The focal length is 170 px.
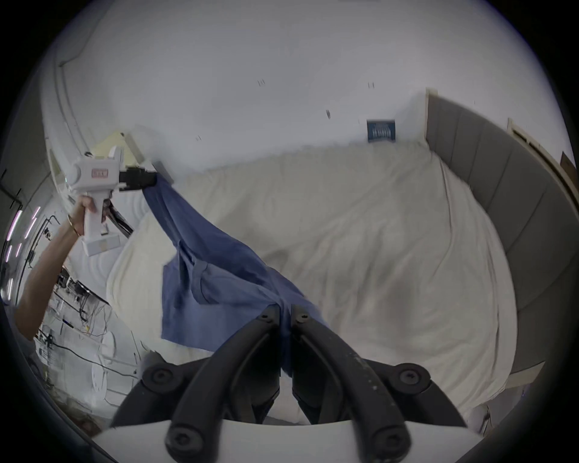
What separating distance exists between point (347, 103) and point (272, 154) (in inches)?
23.64

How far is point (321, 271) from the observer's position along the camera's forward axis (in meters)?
0.414

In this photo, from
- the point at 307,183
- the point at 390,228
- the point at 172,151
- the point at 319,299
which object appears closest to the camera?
the point at 319,299

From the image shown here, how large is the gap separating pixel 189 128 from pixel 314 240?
130.6 cm

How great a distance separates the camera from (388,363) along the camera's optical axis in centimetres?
23.3

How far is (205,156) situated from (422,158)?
4.847 ft

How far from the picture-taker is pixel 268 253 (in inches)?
19.53

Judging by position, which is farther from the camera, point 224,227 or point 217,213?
point 217,213

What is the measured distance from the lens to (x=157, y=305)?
463 mm

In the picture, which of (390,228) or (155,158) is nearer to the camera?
(390,228)

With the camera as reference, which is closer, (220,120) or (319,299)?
(319,299)

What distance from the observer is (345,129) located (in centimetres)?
87.8

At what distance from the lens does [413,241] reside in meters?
0.375

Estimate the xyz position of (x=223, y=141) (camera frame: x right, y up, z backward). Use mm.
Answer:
(-491, 665, -1097)

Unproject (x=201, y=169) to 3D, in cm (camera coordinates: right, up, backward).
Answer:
(-78.5, 55.4, -133.0)

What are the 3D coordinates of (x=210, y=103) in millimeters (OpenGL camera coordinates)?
(-540, 868, -873)

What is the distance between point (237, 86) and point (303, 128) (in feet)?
1.646

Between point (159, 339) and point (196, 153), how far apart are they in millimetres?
1353

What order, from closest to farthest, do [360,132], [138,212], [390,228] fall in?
[390,228] < [360,132] < [138,212]

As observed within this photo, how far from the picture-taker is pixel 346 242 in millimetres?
443

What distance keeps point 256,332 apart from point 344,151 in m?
0.925

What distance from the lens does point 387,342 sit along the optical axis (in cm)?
26.2

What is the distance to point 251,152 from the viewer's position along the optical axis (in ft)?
3.731
